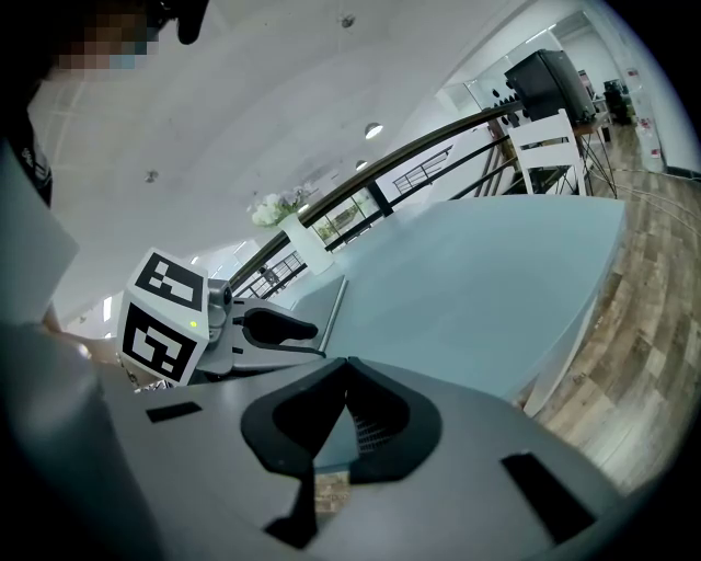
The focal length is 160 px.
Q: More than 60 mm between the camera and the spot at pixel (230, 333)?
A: Yes
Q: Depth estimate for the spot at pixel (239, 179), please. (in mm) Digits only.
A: 3401
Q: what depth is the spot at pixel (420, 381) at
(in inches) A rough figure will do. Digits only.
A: 3
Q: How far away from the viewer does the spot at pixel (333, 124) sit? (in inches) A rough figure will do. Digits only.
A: 143
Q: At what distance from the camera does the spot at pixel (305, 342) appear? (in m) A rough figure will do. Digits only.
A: 0.22
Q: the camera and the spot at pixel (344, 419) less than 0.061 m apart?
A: No
